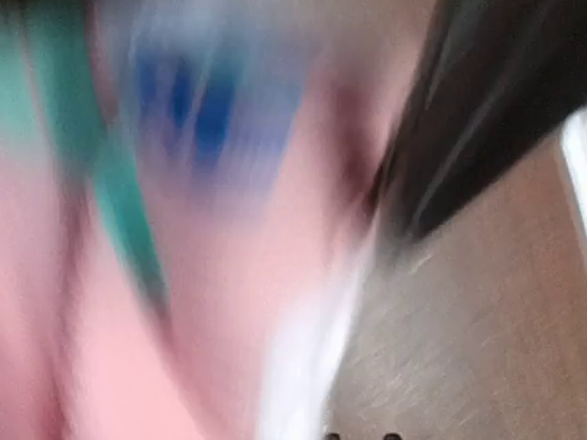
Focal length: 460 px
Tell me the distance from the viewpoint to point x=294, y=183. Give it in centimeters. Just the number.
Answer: 10.1
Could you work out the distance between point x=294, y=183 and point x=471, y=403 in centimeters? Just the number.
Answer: 8.5
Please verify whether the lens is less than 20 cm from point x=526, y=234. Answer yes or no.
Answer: Yes
